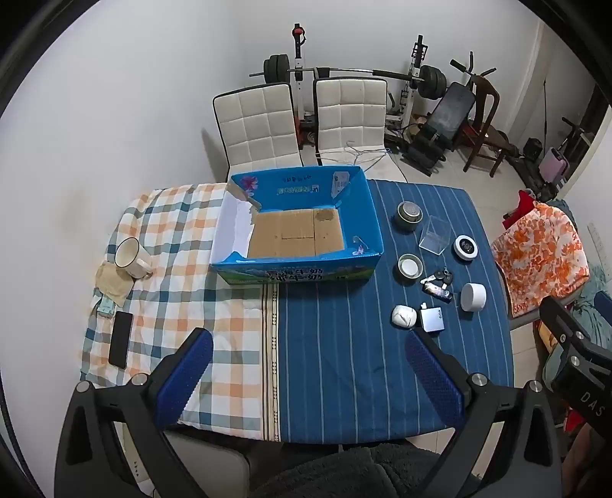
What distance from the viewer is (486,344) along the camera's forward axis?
439 millimetres

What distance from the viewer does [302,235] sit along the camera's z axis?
580mm

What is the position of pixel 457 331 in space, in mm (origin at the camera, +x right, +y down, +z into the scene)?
(354, 169, 462)

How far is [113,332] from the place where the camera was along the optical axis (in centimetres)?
46.2

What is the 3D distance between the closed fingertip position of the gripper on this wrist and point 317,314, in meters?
0.37

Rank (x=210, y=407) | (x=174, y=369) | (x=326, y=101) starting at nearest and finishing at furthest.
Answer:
(x=174, y=369) → (x=210, y=407) → (x=326, y=101)

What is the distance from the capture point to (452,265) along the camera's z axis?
21.48 inches

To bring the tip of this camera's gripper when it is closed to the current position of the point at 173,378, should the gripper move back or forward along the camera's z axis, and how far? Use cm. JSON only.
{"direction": "back", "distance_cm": 5.4}

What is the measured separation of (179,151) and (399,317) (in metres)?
1.12

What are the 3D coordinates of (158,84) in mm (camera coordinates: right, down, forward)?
(-617, -720, 613)

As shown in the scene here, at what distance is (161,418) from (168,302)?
538 millimetres

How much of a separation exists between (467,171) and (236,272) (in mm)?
2300

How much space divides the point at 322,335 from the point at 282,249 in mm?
222

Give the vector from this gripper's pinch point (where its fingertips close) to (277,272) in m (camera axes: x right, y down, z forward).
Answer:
(-0.063, -0.009, 0.341)

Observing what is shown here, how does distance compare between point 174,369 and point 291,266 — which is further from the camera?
point 291,266

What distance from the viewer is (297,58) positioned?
145.5 cm

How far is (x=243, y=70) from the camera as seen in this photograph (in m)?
1.52

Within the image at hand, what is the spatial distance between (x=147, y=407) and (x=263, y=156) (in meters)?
1.34

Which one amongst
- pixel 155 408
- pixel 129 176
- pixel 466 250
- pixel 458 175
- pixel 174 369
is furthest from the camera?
pixel 458 175

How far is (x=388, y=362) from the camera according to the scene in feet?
1.44

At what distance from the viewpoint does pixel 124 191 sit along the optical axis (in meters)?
0.60

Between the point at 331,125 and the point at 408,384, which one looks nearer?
the point at 408,384

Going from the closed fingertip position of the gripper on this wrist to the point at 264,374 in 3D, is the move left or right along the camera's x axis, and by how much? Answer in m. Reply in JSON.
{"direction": "left", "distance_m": 0.090}

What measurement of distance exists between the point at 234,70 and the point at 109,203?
5.023ft

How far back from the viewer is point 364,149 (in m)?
1.23

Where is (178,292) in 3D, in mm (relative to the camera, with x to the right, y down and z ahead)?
(-325, 80, 521)
